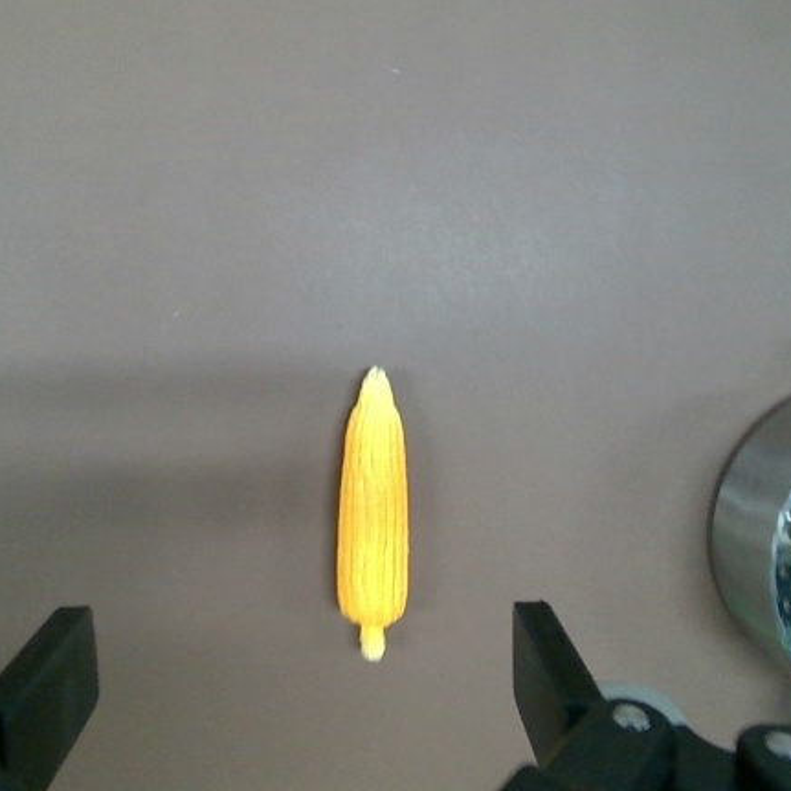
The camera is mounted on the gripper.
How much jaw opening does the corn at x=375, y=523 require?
4.6 cm.
